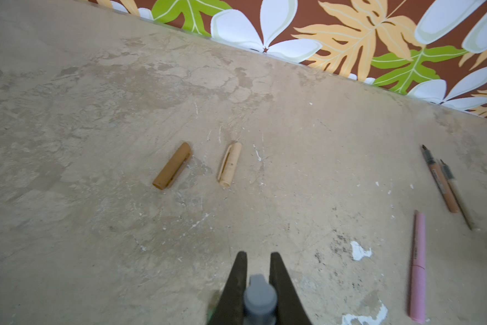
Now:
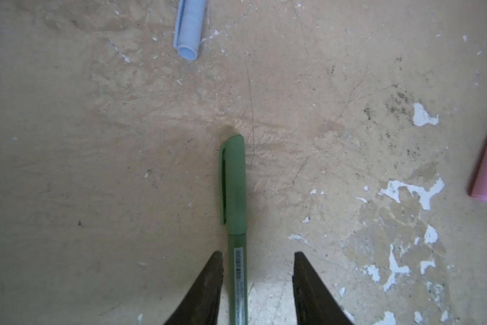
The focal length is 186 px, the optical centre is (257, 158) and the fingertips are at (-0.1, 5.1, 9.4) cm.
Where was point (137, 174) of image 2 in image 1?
out of view
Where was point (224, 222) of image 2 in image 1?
out of view
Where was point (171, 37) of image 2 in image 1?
[176, 224]
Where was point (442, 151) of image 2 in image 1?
[379, 279]
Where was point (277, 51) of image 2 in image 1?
[249, 220]
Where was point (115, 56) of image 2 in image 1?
[136, 248]
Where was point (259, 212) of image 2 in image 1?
out of view
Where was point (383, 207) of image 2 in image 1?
out of view
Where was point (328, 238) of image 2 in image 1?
out of view
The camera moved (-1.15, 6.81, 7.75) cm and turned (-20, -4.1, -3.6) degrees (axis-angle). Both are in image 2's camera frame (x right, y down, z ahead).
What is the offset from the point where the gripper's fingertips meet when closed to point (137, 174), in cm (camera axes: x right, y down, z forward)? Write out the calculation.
Match in image 1: out of view, so can't triangulate
Depth: about 11.5 cm
Right of the camera = (x - centre x) * depth / focal length = (137 - 257) * 11.5 / 186 = -7.4 cm
Down from the camera = (y - centre y) * depth / focal length = (174 - 158) * 11.5 / 186 = 1.0 cm
From the fingertips = (right, down, depth) - fingertips = (-7.4, 1.0, 11.5) - (-0.1, 5.1, 9.4) = (-7.3, -4.1, 2.1) cm
Between the fingers? no
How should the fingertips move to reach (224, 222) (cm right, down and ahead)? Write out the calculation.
Match in image 1: out of view, so can't triangulate
Depth: about 12.0 cm
Right of the camera: about -2.1 cm
Down from the camera: about 3.9 cm
From the fingertips = (right, down, depth) - fingertips = (-2.1, 3.9, 12.0) - (-0.1, 5.1, 9.4) = (-2.0, -1.2, 2.6) cm
Between the fingers? no
